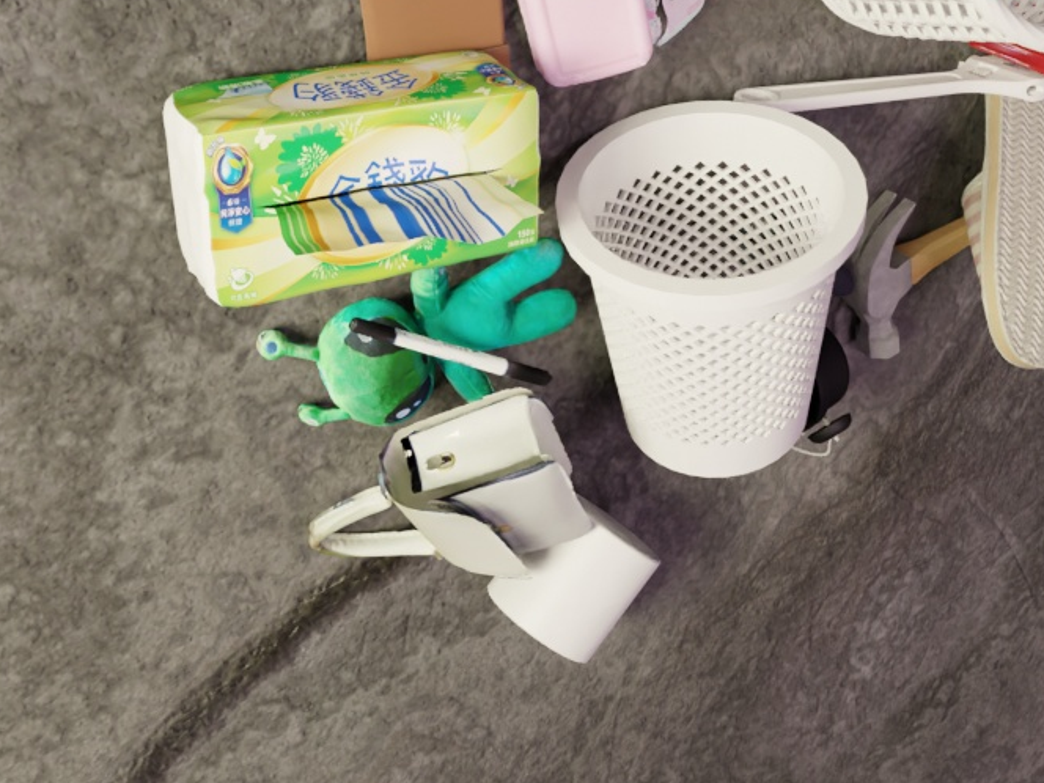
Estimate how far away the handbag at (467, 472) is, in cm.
94.2
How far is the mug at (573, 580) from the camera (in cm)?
104.8
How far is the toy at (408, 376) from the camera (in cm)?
90.3
